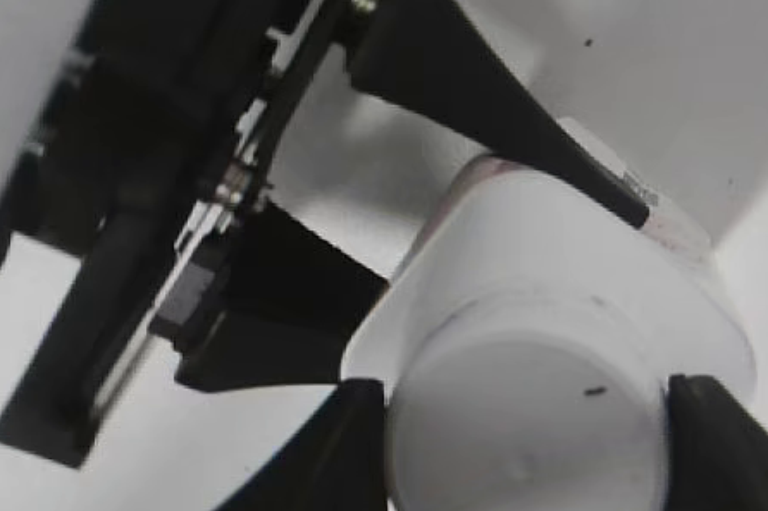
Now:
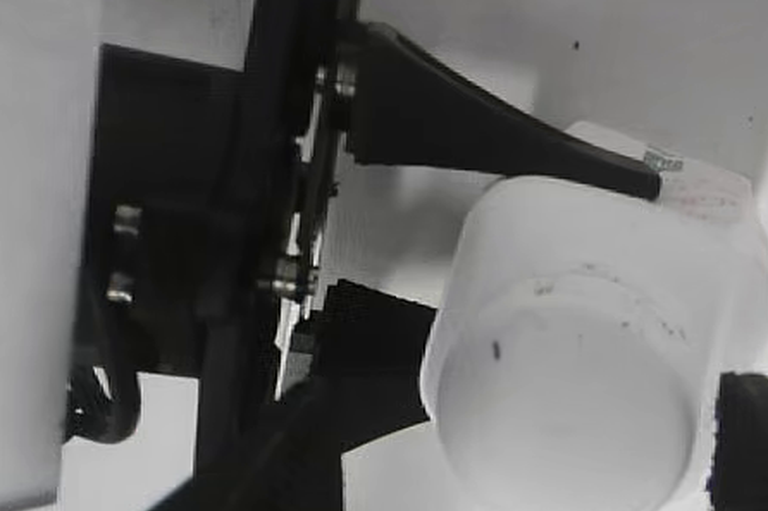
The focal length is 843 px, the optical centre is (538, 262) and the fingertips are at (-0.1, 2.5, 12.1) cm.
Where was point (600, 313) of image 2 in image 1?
[591, 349]
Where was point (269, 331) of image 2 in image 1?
[173, 231]
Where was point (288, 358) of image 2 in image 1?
[185, 269]
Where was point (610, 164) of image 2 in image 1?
[609, 181]
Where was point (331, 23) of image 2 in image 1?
out of view
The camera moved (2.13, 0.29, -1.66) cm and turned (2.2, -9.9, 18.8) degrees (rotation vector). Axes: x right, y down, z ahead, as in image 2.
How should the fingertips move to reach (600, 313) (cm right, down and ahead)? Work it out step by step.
Same point in image 1: (591, 349)
Lens distortion: small
Without the rotation = (591, 349) rotated by (-2.2, 9.9, -18.8) degrees = (770, 338)
Disparity in x = 770 − 600 = 170 px
Pixels from centre = 770 − 538 = 232 px
Depth = (focal length × move right − pixels from centre × move ahead) / disparity = (843 × 2.13 − 232 × (-1.66)) / 170 = (1795.59 − (-385.12)) / 170 = 2180.71 / 170 = 12.8 cm
Right of the camera = (x − centre x) × depth / focal length = (600 − 538) × 12.8 / 843 = 0.9 cm
Down from the camera = (y − centre y) × depth / focal length = (313 − 262) × 12.8 / 843 = 0.8 cm
From the fingertips = (right, down, depth) − fingertips = (0.9, 0.8, 12.8) − (-0.1, 2.5, 12.1) = (1.0, -1.7, 0.7) cm
Between the fingers? maybe
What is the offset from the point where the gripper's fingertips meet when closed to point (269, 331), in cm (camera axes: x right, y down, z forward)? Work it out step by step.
Same point in image 1: (173, 231)
Lens distortion: small
Without the rotation = (173, 231) rotated by (-2.2, 9.9, -18.8) degrees = (347, 354)
Disparity in x = 347 − 269 = 78 px
Pixels from centre = 347 − 538 = -191 px
Depth = (focal length × move right − pixels from centre × move ahead) / disparity = (843 × 2.13 − (-191) × (-1.66)) / 78 = (1795.59 − 317.06) / 78 = 1478.53 / 78 = 19.0 cm
Right of the camera = (x − centre x) × depth / focal length = (269 − 538) × 19.0 / 843 = -6.1 cm
Down from the camera = (y − centre y) × depth / focal length = (331 − 262) × 19.0 / 843 = 1.6 cm
From the fingertips = (right, down, depth) − fingertips = (-6.1, 1.6, 19.0) − (-0.1, 2.5, 12.1) = (-6.0, -0.9, 6.9) cm
Between the fingers? no
